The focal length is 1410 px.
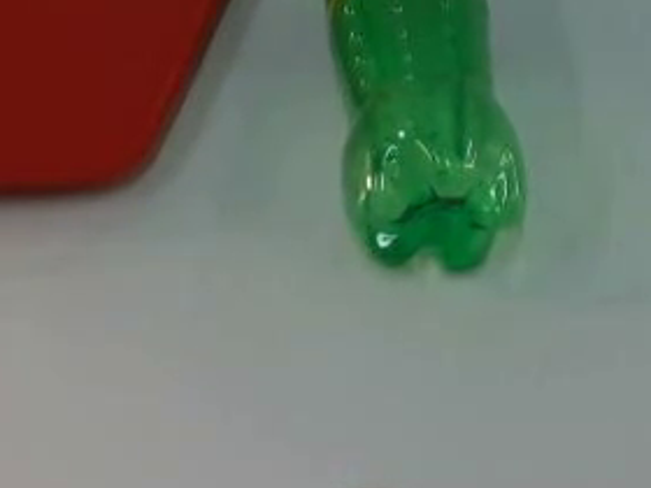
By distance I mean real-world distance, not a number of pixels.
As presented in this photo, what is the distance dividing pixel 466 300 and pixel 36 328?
14.4 cm

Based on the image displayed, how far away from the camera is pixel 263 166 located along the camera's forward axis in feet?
1.723

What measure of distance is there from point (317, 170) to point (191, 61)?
72 mm

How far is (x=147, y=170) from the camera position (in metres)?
0.529

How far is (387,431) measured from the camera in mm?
450

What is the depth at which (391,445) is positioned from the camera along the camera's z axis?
447 mm

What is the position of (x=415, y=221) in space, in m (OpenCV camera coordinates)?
(0.029, -0.007, 0.468)

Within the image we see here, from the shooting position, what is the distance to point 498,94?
21.15 inches

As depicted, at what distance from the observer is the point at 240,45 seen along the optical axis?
56.7 centimetres

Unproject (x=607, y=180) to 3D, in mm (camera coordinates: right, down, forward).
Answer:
(102, -23, 505)

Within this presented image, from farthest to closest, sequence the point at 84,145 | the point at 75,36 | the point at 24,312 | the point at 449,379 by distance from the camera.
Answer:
the point at 75,36 > the point at 84,145 > the point at 24,312 > the point at 449,379

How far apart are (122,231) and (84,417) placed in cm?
7.6

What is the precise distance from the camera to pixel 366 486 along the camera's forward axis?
17.26 inches

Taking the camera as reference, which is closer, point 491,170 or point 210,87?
point 491,170

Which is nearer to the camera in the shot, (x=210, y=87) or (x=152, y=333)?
(x=152, y=333)

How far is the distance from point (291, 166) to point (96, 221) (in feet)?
0.236

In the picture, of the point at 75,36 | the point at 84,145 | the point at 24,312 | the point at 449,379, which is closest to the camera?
the point at 449,379

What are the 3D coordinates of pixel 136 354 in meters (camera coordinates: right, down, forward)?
(-0.062, 0.036, 0.478)

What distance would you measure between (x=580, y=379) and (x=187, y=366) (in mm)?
128

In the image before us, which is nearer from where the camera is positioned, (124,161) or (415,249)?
(415,249)

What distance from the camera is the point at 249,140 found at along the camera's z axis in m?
0.533

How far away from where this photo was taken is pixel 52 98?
551 millimetres

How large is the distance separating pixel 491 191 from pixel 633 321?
0.065m
